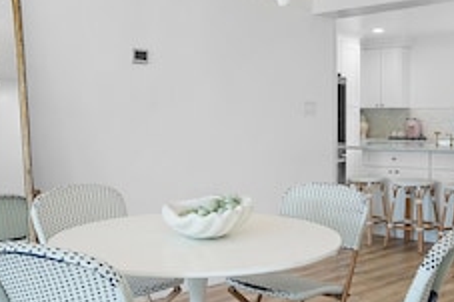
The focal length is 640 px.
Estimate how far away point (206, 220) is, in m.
2.29
